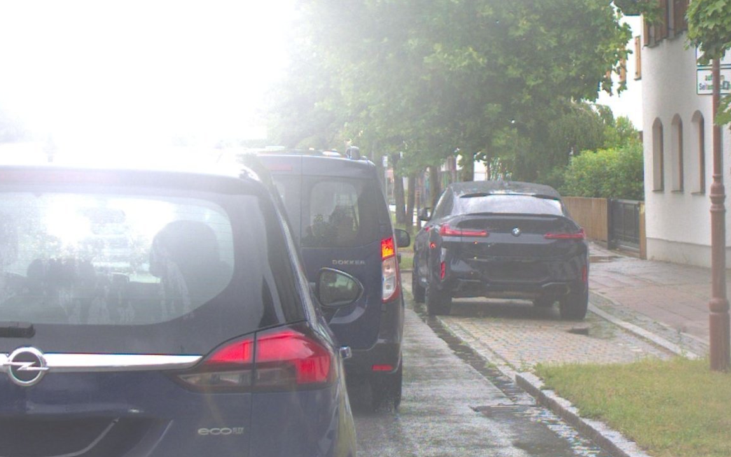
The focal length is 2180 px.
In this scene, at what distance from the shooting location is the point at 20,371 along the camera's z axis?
5515 millimetres

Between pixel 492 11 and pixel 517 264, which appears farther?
pixel 492 11

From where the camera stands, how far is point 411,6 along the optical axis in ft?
125

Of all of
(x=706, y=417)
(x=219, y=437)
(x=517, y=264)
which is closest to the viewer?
(x=219, y=437)

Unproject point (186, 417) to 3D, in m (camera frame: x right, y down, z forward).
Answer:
(-0.47, 0.50, 5.74)

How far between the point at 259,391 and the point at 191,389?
21 centimetres

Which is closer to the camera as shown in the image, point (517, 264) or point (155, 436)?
point (155, 436)

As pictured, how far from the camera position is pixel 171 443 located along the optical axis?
5742 millimetres

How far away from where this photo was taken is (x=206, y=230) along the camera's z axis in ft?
18.7

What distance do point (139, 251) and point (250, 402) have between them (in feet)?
1.64

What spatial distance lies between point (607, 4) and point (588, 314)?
11.9 metres

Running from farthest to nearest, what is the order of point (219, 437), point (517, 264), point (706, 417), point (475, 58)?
point (475, 58) → point (517, 264) → point (706, 417) → point (219, 437)

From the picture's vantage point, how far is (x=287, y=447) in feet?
19.0

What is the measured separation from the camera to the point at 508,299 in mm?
25752

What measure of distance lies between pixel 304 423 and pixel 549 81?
103ft

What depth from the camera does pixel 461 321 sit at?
2532 cm

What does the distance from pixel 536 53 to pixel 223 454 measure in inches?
1273

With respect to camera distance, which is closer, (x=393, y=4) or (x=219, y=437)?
(x=219, y=437)

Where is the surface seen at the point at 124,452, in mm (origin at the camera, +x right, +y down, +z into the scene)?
(-627, 580, 5656)

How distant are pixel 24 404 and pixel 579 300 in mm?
20932

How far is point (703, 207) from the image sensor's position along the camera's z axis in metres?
40.9

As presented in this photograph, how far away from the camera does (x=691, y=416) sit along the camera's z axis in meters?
13.4

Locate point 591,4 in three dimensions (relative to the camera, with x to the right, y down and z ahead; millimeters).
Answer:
(4006, -3927, 38717)
